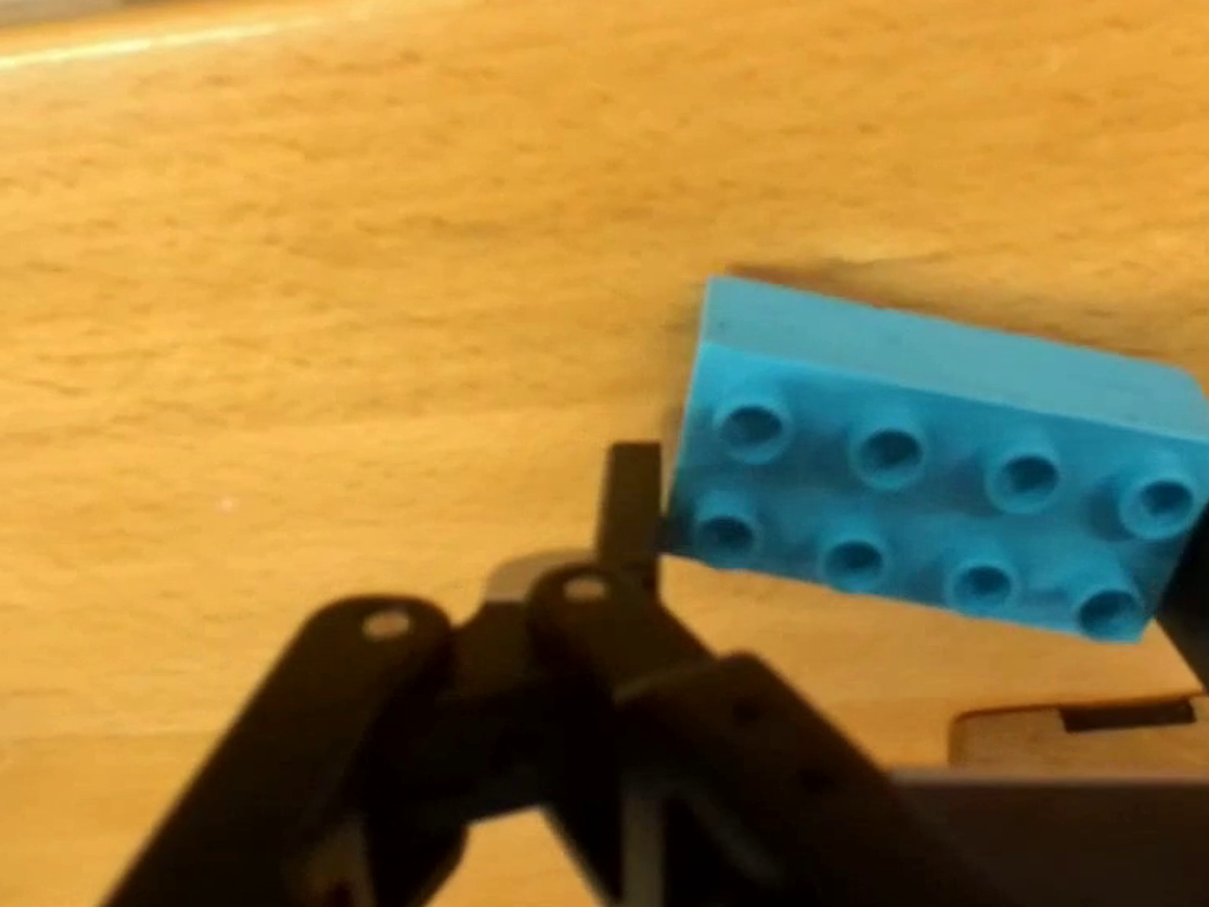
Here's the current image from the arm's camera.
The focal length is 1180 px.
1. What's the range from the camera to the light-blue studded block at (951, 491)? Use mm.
145 millimetres.
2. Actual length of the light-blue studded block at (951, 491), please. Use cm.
6 centimetres.
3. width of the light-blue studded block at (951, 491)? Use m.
0.04 metres.
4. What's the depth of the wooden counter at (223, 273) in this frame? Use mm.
166 millimetres.
